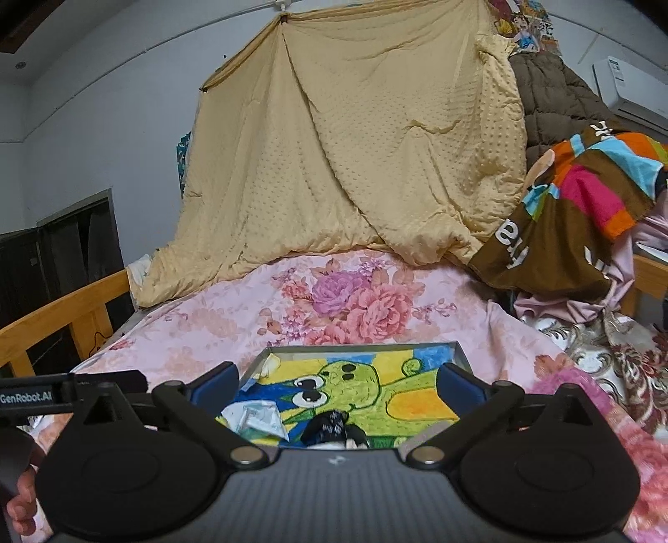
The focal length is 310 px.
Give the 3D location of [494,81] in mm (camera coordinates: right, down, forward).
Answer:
(412, -553, 603)

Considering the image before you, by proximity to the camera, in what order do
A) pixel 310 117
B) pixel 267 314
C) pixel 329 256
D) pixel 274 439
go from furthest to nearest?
pixel 310 117 > pixel 329 256 > pixel 267 314 > pixel 274 439

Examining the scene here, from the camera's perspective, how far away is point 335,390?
1.584 feet

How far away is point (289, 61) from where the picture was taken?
0.958 metres

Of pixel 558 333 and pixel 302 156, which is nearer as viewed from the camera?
pixel 558 333

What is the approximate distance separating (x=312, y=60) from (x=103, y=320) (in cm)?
112.6

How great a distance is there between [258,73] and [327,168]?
583 millimetres

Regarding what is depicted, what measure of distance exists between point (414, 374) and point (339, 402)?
0.134 metres

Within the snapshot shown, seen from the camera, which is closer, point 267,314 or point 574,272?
point 574,272

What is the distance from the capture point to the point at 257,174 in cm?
89.2

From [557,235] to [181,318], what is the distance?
2.473ft

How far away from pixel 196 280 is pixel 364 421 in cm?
58.2

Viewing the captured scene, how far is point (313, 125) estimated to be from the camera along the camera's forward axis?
95.1 cm

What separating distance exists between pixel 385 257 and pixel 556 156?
1.635 ft

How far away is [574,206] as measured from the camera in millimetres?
429

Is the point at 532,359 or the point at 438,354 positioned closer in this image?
the point at 532,359

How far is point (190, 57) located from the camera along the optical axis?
3.381 feet

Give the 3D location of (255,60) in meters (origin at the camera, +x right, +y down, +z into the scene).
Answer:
(-0.346, -0.963, 1.000)

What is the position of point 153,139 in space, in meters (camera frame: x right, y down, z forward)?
(-0.893, -0.730, 1.171)

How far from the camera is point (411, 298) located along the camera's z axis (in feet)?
2.195

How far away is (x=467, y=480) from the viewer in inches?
1.80

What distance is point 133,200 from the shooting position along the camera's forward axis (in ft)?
4.175

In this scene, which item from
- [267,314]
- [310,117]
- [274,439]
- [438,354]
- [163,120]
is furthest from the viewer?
[163,120]
